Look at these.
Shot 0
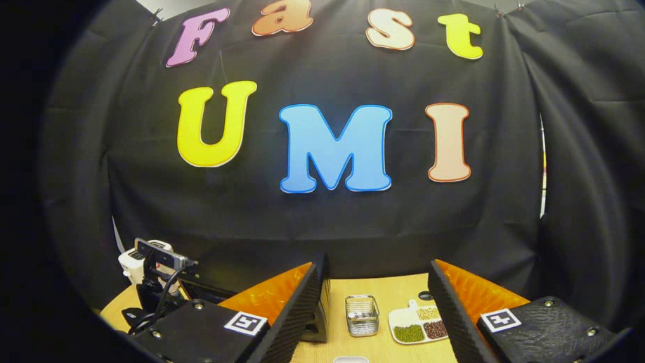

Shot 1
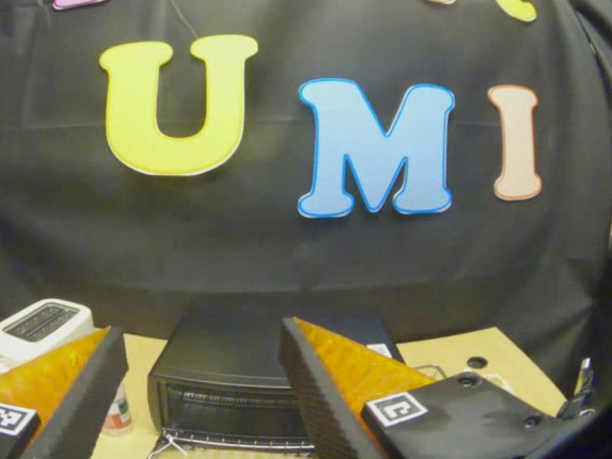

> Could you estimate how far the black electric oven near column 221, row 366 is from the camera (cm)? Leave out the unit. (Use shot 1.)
42.2
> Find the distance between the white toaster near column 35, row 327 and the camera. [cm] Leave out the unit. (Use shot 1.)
44.1
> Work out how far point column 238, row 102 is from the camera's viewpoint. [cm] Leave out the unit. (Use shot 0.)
67.5
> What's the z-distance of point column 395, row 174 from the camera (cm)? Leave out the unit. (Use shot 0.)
68.3
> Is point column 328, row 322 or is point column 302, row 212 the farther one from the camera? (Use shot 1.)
point column 302, row 212
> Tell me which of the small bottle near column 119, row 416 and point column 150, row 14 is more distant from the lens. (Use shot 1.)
point column 150, row 14
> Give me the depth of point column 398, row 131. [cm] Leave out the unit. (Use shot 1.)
68.6
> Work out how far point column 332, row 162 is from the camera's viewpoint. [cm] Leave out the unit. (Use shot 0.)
69.4
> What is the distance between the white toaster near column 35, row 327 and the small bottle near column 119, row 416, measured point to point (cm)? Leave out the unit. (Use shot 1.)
24.0
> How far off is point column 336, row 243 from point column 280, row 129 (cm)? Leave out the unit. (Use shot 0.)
44.6
